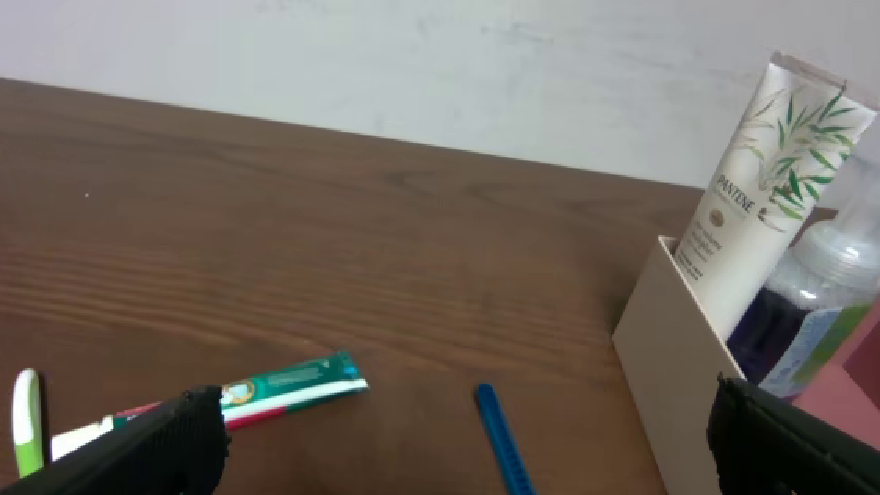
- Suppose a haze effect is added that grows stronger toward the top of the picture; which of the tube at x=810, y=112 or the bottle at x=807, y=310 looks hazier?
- The tube.
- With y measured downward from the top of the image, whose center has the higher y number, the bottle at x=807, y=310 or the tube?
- The bottle.
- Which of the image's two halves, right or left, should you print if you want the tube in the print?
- Right.
